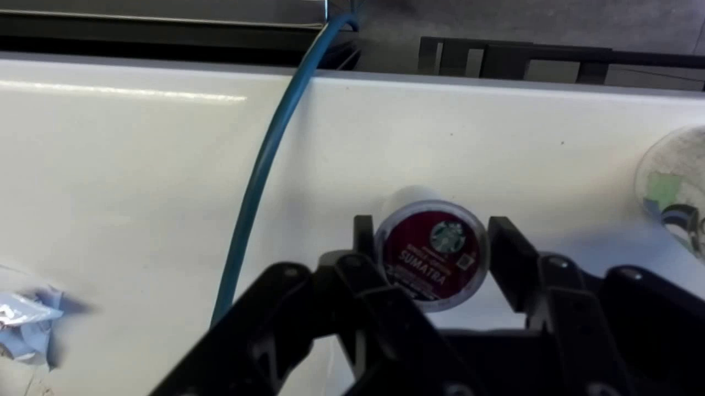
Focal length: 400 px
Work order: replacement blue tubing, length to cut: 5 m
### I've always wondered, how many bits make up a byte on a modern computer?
Eight bits

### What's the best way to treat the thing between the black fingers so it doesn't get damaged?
Hold it lightly by its sides so it isn't crushed and its lid isn't pierced.

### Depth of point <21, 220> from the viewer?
It's roughly 26.4 cm from the lens.

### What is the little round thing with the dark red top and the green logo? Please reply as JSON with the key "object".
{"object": "coffee pod"}

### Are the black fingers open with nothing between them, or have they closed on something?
Closed on something

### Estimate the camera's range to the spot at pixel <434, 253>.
The spot at pixel <434, 253> sits about 16.2 cm away.

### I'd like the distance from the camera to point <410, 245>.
About 16.2 cm.

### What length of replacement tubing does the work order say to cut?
The work order says to cut 5 m of tubing.

